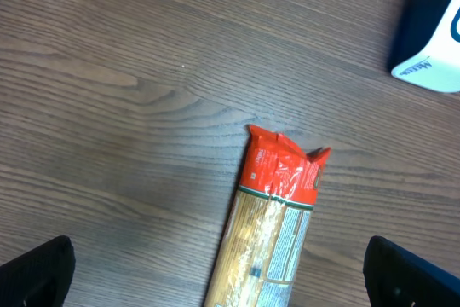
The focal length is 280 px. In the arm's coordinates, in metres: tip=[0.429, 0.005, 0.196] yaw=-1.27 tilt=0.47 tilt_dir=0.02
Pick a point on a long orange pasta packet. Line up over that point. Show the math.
Long orange pasta packet: at (277, 193)
Where the gripper would land: (187, 185)
Gap right in the picture ≈ 0.086 m
Gap up in the picture ≈ -0.005 m
Picture right, in the arm's axes = (cos(yaw), sin(yaw)) = (cos(-1.27), sin(-1.27)) = (0.296, -0.955)
Picture up, in the arm's axes = (-sin(yaw), cos(yaw)) = (0.955, 0.296)
Move = gap right * picture right + gap up * picture up = 0.086 * (0.296, -0.955) + (-0.005) * (0.955, 0.296) = (0.021, -0.084) m
Target = tip + move = (0.429, 0.005) + (0.021, -0.084) = (0.450, -0.079) m
Distance to move = sqrt(0.021^2 + (-0.084)^2) = 0.087 m
Lined up before moving (within 0.02 m)? 0.087 >= 0.02, so no
